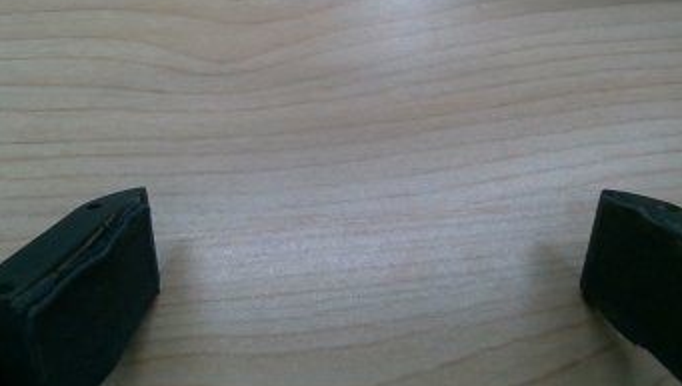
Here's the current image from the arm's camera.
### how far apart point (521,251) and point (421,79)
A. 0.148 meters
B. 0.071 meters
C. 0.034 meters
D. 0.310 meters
B

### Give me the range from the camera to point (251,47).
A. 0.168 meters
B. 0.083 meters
A

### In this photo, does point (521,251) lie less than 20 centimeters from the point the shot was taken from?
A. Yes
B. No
A

